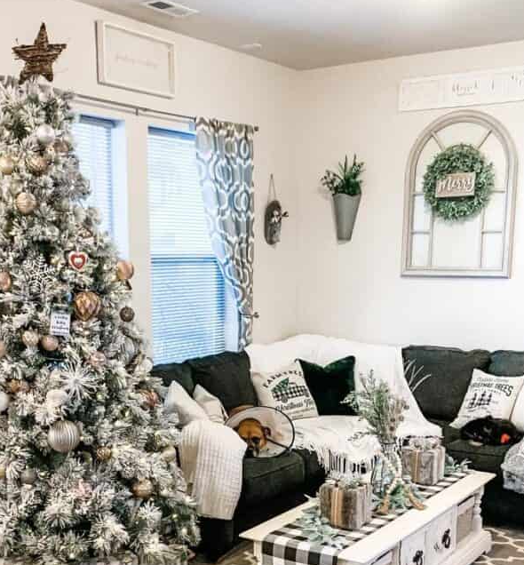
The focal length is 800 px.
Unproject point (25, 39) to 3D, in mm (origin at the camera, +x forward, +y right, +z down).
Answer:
(3857, -1137, -1164)

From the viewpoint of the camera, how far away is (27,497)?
2.88 m

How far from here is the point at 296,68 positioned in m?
5.79

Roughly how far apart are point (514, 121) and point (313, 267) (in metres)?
1.69

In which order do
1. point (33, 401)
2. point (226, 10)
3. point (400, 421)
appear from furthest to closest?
point (226, 10) > point (400, 421) > point (33, 401)

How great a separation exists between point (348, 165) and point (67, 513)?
3510mm

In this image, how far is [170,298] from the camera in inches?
193

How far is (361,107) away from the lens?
563 centimetres

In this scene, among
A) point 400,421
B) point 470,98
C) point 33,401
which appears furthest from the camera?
point 470,98

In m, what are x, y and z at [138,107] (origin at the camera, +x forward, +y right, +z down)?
(4.48, -0.69, -0.97)

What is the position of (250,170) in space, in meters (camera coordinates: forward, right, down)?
(5.32, -0.08, -0.74)

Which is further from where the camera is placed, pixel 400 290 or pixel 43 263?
pixel 400 290

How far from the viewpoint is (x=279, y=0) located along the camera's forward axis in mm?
4100

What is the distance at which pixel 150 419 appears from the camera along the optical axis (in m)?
3.28

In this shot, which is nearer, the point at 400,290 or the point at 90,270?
the point at 90,270

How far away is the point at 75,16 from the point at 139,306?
1582mm

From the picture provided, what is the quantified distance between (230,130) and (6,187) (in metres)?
2.32

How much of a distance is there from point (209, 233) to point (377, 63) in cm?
169

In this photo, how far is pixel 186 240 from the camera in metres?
5.02

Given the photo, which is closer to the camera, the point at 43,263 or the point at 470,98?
the point at 43,263

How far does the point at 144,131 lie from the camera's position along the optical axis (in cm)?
456

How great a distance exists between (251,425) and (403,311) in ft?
5.85

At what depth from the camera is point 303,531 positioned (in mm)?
3053
